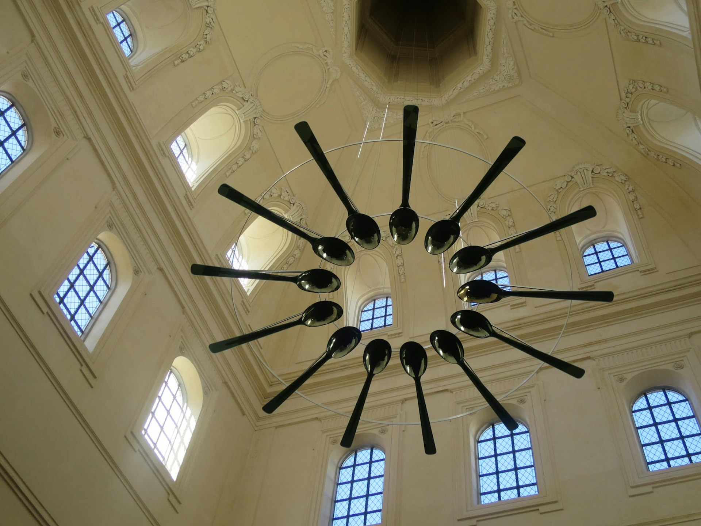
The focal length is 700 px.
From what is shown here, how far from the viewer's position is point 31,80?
9.06m

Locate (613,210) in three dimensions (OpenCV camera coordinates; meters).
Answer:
(5.01, -0.99, 13.36)

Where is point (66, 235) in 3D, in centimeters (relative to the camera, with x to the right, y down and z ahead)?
(-371, -37, 916)

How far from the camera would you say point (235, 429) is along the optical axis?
12.2m

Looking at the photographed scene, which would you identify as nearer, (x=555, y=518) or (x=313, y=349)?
(x=555, y=518)

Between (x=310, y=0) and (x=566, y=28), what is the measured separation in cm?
468

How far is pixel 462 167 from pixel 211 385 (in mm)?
6806

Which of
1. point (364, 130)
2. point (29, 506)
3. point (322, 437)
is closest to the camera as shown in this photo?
point (29, 506)

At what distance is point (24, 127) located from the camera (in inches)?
361

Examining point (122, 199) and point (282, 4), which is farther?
point (282, 4)

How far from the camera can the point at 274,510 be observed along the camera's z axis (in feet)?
36.7

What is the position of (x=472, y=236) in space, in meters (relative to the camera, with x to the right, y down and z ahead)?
(2.49, -0.54, 14.28)

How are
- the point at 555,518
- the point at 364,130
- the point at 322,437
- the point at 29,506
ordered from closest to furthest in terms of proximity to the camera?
the point at 29,506, the point at 555,518, the point at 322,437, the point at 364,130

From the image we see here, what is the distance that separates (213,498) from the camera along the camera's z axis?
11.2 meters

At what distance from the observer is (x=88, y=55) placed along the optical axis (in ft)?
32.4

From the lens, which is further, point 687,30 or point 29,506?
point 687,30

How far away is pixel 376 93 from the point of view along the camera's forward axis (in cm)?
1448

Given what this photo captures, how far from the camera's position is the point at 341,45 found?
533 inches

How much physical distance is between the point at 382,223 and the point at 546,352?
4.59 metres

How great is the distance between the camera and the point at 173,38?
37.6ft

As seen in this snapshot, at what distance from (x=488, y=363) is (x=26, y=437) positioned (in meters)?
7.23

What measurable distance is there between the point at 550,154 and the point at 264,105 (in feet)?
18.6

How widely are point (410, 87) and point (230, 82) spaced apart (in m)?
4.14
